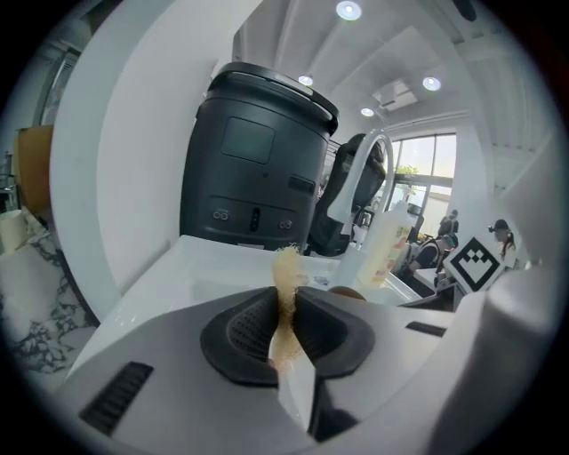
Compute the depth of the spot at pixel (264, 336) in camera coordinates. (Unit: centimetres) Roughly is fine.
approx. 8 cm
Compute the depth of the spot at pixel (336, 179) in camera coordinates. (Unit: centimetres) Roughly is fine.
approx. 70 cm
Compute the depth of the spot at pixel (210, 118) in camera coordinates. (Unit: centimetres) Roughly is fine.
approx. 32 cm
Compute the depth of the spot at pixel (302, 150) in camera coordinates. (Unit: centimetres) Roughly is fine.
approx. 44 cm
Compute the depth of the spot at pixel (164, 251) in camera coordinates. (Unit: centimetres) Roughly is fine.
approx. 27 cm
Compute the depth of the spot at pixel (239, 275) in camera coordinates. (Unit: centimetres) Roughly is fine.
approx. 27 cm
